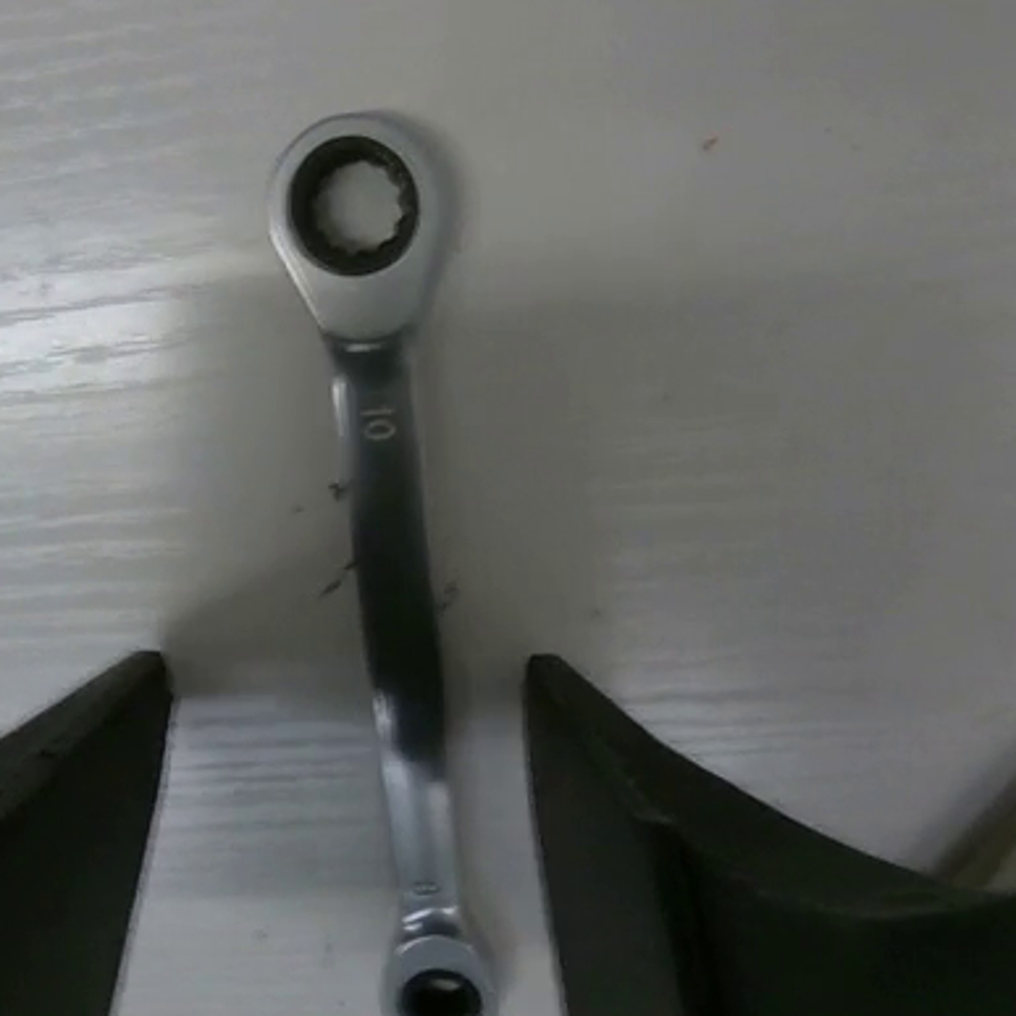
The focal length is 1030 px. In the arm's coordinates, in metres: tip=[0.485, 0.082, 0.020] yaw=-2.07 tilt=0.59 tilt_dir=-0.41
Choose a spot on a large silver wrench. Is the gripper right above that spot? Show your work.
Large silver wrench: at (368, 295)
Where the gripper would land: (343, 671)
Error right in the picture ≈ 0.004 m
Error up in the picture ≈ 0.053 m
Picture right, in the arm's axes = (cos(yaw), sin(yaw)) = (cos(-2.07), sin(-2.07)) = (-0.479, -0.878)
Picture up, in the arm's axes = (-sin(yaw), cos(yaw)) = (0.878, -0.479)
Move = error right · picture right + error up · picture up = 0.004 · (-0.479, -0.878) + 0.053 · (0.878, -0.479) = (0.045, -0.029) m
New position = tip + move = (0.485, 0.082) + (0.045, -0.029) = (0.530, 0.053) m
Length of the move = √(0.045² + (-0.029)²) = 0.054 m
Lined up (within 0.02 m)? 0.054 ≥ 0.02, so no
